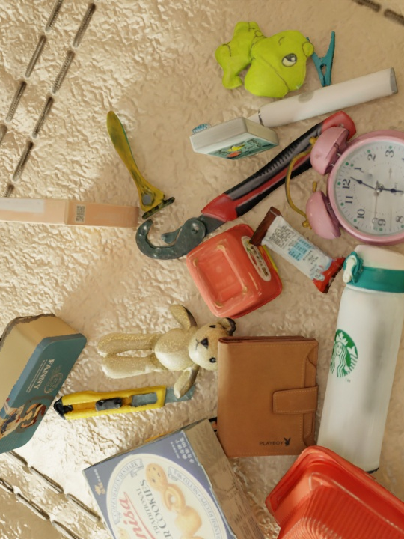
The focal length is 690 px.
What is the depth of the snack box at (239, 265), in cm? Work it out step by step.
Edges: (213, 236), (254, 311)
Real size across the line of sight ≈ 9.0 cm
Size in pixels = sqrt((254 - 213)^2 + (311 - 236)^2) = 85 px
Distance = focal length * real size / size in pixels = 690 * 9.0 / 85 = 73.1 cm
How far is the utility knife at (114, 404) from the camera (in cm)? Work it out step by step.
Edges: (53, 407), (193, 394)
Real size across the line of sight ≈ 16.5 cm
Size in pixels = sqrt((193 - 53)^2 + (407 - 394)^2) = 141 px
Distance = focal length * real size / size in pixels = 690 * 16.5 / 141 = 80.7 cm
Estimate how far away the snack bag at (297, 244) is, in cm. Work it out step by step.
Edges: (259, 223), (335, 276)
Real size across the line of sight ≈ 9.6 cm
Size in pixels = sqrt((335 - 259)^2 + (276 - 223)^2) = 93 px
Distance = focal length * real size / size in pixels = 690 * 9.6 / 93 = 71.2 cm
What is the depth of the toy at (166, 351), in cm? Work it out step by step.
Edges: (103, 336), (216, 369)
Real size across the line of sight ≈ 13.1 cm
Size in pixels = sqrt((216 - 103)^2 + (369 - 336)^2) = 118 px
Distance = focal length * real size / size in pixels = 690 * 13.1 / 118 = 76.6 cm
